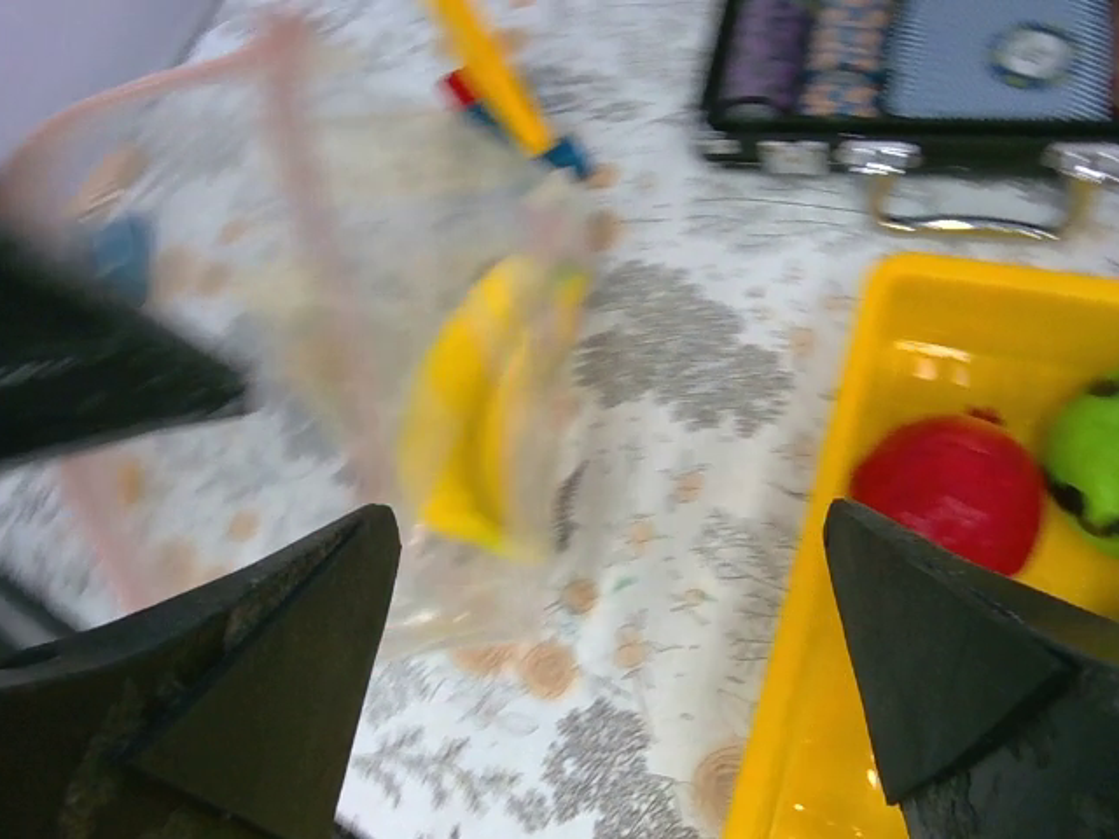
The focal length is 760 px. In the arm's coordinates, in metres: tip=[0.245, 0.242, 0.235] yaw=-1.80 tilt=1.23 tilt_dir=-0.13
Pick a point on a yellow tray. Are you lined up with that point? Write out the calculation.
Yellow tray: pixel (979, 336)
Where the gripper would land if it went straight down: (754, 624)
Error right in the image ≈ 0.113 m
Error up in the image ≈ 0.122 m
Image right, in the arm's axes = (cos(yaw), sin(yaw)) = (cos(-1.80), sin(-1.80)) = (-0.227, -0.974)
Image up, in the arm's axes = (-sin(yaw), cos(yaw)) = (0.974, -0.227)
Move = error right × image right + error up × image up = 0.113 × (-0.227, -0.974) + 0.122 × (0.974, -0.227) = (0.093, -0.138) m
Goal = tip + move = (0.245, 0.242) + (0.093, -0.138) = (0.338, 0.104) m
Length of the move = √(0.093² + (-0.138)²) = 0.166 m
Lined up (within 0.02 m)? 0.166 ≥ 0.02, so no
